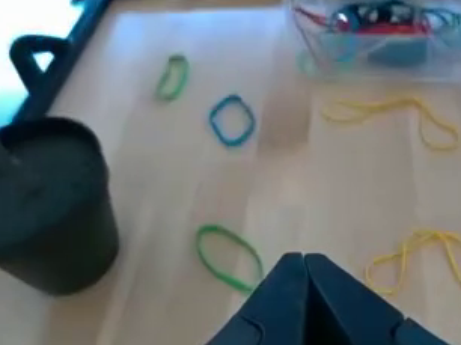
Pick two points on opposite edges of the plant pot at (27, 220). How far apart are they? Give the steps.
Actual size ≈ 11.8 cm
Opposite edges: (3, 267), (73, 122)
Apparent size = √((73 − 3)² + (267 − 122)²) = 161 px
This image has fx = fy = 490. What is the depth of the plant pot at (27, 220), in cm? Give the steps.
Distance = focal length × actual size ÷ apparent size = 490 × 11.8 ÷ 161 = 35.9 cm
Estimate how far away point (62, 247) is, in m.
0.328
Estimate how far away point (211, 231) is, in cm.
40.7
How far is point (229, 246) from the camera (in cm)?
39.4
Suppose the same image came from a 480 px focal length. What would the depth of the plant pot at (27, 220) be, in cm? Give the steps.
Distance = focal length × actual size ÷ apparent size = 480 × 11.8 ÷ 161 = 35.2 cm
